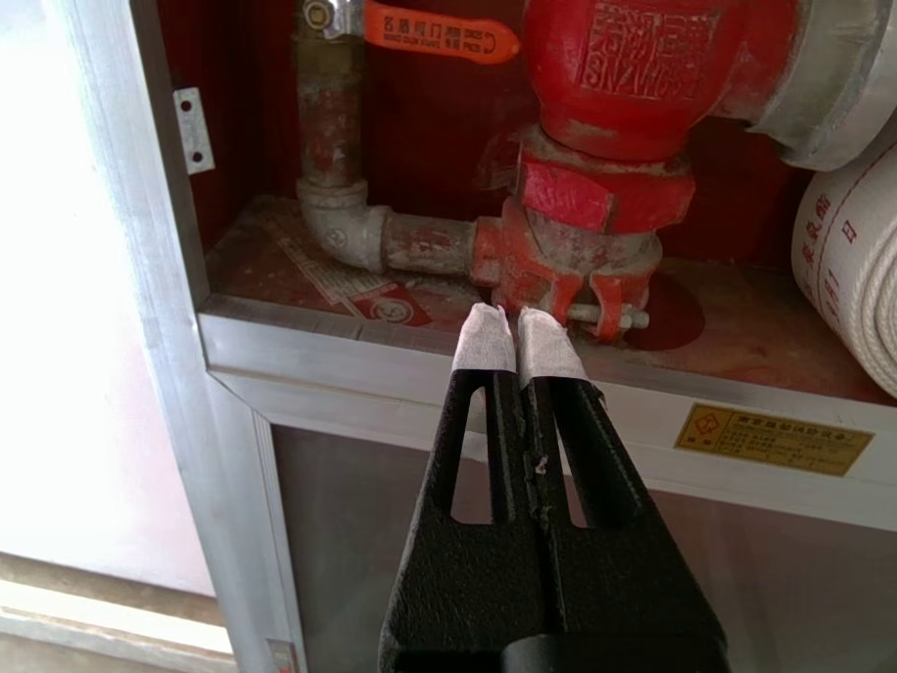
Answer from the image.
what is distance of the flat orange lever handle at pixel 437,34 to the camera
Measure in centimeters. The depth is 28.1 cm.
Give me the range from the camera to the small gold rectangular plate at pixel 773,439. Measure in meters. Roughly 0.334 m from the viewpoint.
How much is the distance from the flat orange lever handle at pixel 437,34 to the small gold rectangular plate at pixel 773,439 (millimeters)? That's roughly 262 mm.
